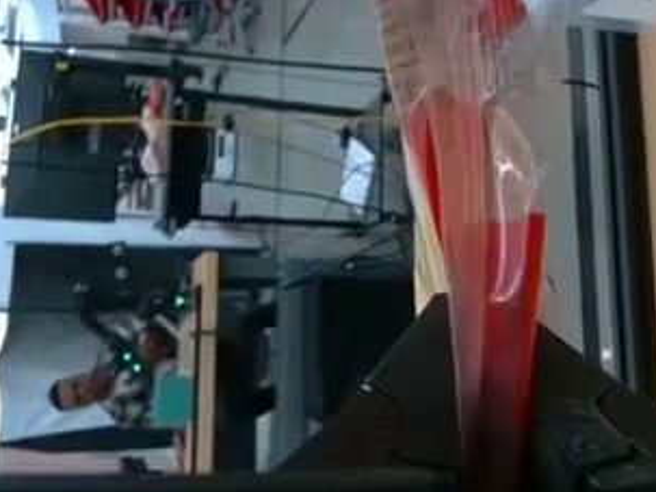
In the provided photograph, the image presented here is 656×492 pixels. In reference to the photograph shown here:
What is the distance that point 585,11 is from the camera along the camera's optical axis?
304 mm

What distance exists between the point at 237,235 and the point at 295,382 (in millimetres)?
730

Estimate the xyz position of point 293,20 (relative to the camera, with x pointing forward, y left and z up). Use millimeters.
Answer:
(4600, 221, 1485)

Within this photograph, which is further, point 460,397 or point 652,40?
point 652,40

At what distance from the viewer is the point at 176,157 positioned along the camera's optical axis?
2.494 m

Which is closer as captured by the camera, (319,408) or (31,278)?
(319,408)

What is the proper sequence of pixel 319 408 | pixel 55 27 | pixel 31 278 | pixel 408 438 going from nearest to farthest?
pixel 408 438
pixel 319 408
pixel 31 278
pixel 55 27

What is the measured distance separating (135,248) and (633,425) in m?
3.161

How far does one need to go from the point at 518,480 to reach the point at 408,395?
1.5 centimetres

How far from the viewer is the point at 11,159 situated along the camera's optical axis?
256.3 cm

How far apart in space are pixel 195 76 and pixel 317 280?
3.089 feet

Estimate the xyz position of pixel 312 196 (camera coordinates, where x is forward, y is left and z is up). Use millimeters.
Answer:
(3283, 62, 233)

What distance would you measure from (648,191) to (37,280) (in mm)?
3095

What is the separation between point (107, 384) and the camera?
3109mm

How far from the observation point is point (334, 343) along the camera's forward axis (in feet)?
7.324

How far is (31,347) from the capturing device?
122.85 inches

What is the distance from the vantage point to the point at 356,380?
88.10 inches

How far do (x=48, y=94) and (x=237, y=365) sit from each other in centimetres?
119.2

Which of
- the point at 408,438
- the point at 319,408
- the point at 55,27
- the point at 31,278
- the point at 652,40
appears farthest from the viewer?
the point at 55,27

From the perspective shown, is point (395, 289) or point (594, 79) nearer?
point (594, 79)

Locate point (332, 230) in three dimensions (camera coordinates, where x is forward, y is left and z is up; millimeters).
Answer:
(2783, -24, 62)

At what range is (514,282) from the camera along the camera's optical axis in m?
0.077

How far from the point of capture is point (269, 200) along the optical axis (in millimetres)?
3257
